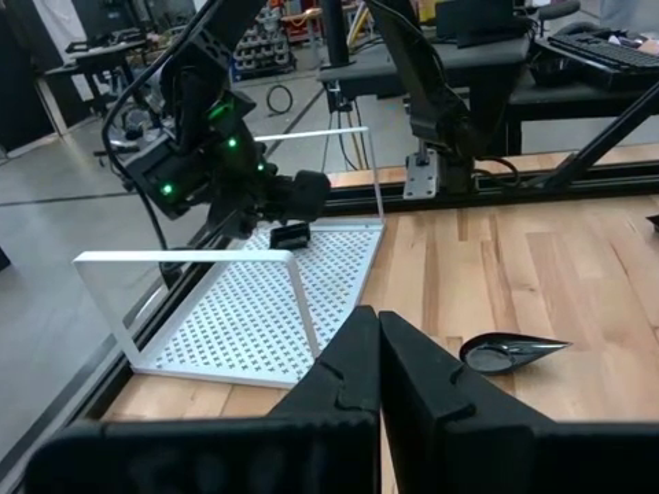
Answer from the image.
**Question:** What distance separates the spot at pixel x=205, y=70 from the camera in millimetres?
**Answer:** 434

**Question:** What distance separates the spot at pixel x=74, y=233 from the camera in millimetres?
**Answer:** 3127

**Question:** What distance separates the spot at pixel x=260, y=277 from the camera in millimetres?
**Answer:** 618

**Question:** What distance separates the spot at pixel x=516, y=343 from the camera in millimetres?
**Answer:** 406

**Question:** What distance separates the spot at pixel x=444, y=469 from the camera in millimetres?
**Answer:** 60

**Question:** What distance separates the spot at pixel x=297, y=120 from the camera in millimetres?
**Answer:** 3877

